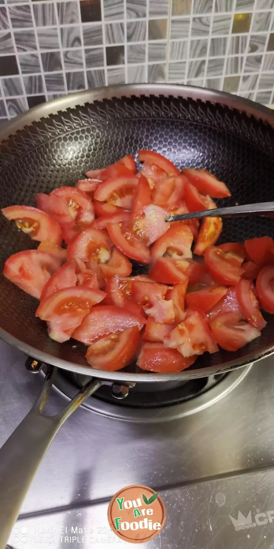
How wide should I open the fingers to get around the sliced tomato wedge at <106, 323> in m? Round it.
0.03
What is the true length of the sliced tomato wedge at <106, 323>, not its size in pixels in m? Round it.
0.06
